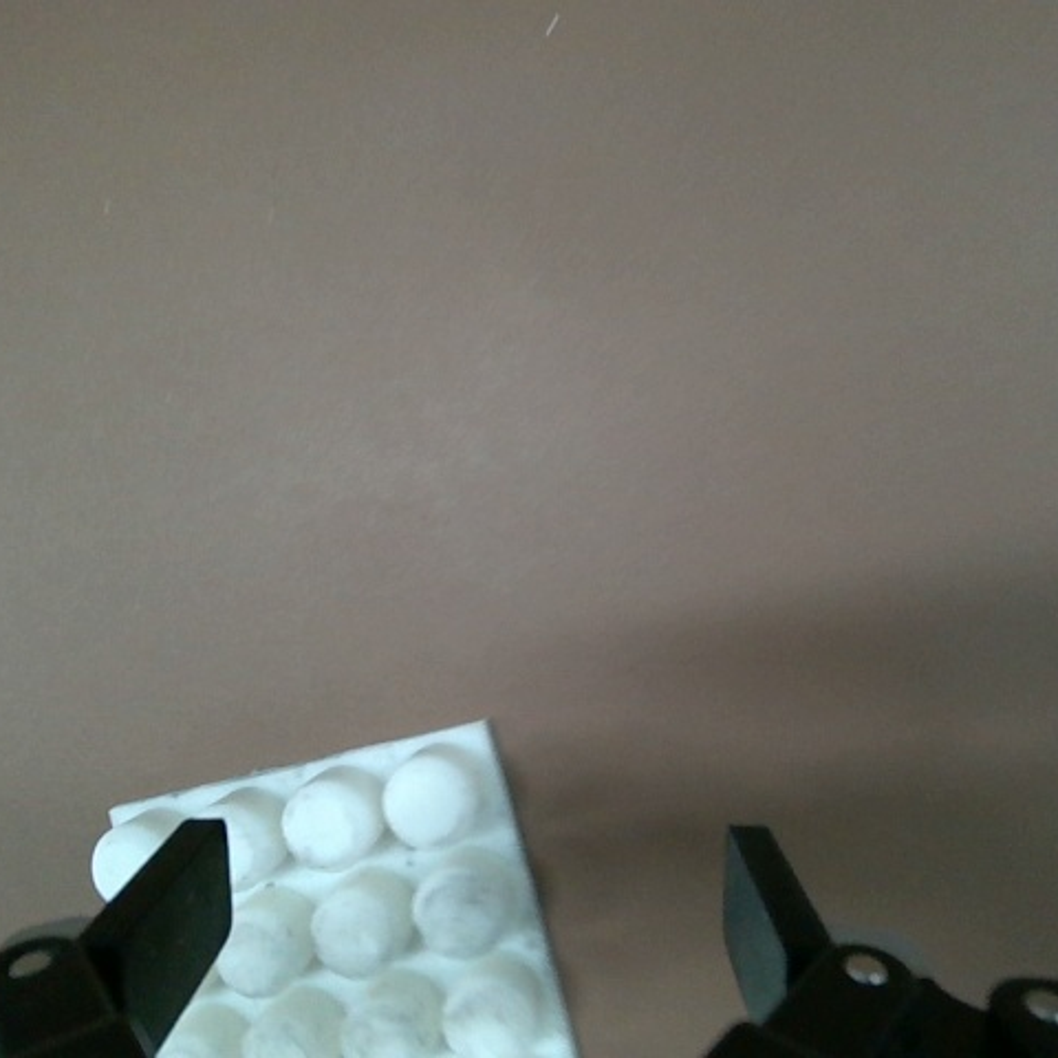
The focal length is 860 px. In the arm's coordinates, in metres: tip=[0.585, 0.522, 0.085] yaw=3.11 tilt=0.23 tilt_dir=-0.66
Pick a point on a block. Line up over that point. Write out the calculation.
Block: pixel (386, 937)
Going straight down, the gripper lands at: (559, 738)
Offset right in the image ≈ -0.049 m
Offset up in the image ≈ -0.056 m
Image right, in the arm's axes = (cos(yaw), sin(yaw)) = (cos(3.11), sin(3.11)) = (-1.000, 0.032)
Image up, in the arm's axes = (-sin(yaw), cos(yaw)) = (-0.032, -1.000)
Move = offset right × image right + offset up × image up = -0.049 × (-1.000, 0.032) + (-0.056) × (-0.032, -1.000) = (0.051, 0.054) m
Goal = tip + move = (0.585, 0.522) + (0.051, 0.054) = (0.636, 0.576) m
Distance to move = √(0.051² + 0.054²) = 0.074 m
Lined up to begin with (within 0.02 m)? 0.074 ≥ 0.02, so no
